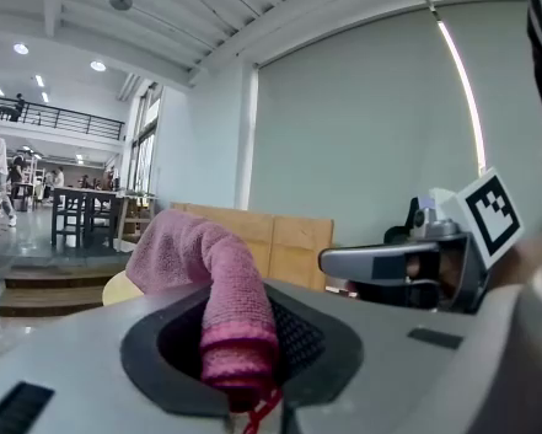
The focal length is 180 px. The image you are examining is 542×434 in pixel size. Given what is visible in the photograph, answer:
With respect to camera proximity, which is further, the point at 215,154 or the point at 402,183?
the point at 215,154

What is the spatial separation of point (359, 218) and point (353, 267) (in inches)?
48.20

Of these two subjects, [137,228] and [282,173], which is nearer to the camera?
[282,173]

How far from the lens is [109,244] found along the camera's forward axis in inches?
75.94

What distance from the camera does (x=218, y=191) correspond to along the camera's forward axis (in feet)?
5.740

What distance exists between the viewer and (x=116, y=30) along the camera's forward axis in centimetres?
93.8

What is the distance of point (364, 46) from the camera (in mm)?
1077

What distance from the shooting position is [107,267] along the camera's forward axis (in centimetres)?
156.2

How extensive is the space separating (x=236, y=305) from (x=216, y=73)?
8.220 ft

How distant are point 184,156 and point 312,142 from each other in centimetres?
164.8

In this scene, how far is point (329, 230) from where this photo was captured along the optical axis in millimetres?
1123

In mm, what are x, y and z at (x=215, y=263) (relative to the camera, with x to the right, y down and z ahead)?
(-29, 26, 97)

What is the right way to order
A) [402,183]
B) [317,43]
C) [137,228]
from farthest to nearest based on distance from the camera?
1. [137,228]
2. [317,43]
3. [402,183]

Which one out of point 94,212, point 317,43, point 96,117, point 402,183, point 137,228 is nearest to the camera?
point 402,183

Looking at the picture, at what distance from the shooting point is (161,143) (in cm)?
261.8

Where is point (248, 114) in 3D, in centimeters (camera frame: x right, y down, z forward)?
(-19.3, -100.4, 163.9)

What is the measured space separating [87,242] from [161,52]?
2.790 meters

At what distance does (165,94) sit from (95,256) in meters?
3.072

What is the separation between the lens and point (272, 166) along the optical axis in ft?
5.300

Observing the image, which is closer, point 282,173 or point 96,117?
point 282,173

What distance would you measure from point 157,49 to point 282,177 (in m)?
2.268

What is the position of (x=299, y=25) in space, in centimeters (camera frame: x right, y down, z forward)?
(35.2, -169.9, 116.2)

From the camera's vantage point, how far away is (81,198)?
5.288 feet
